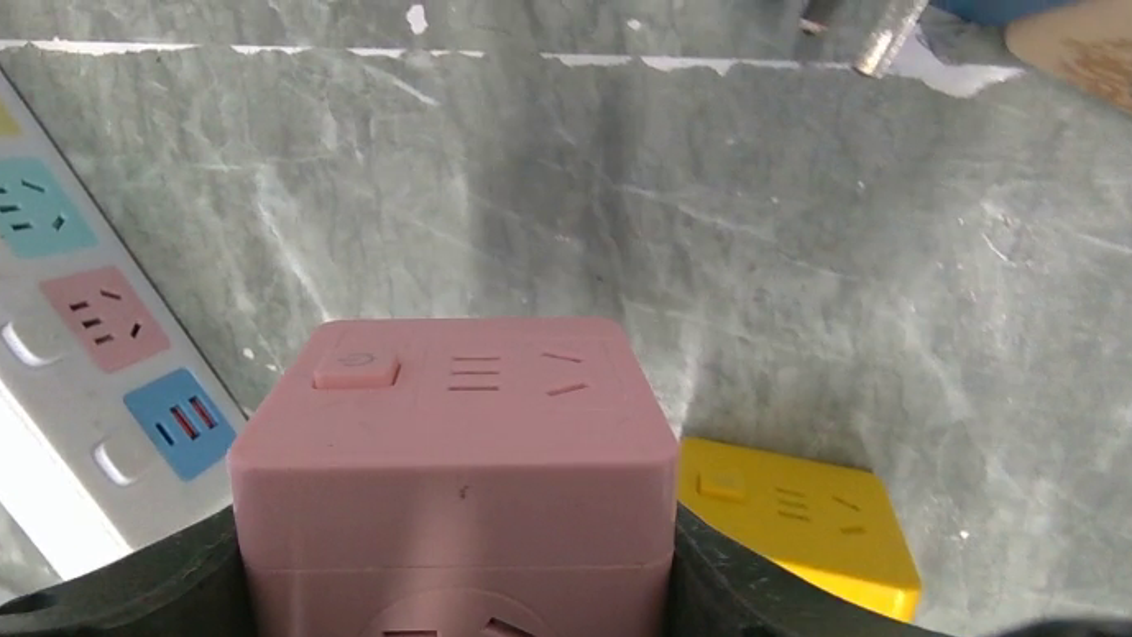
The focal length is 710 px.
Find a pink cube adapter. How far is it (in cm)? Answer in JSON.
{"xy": [452, 460], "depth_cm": 8.7}
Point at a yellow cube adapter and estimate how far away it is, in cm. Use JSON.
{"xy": [805, 509], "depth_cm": 18.5}
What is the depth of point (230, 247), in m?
0.243
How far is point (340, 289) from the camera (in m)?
0.237
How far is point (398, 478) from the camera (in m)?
0.087
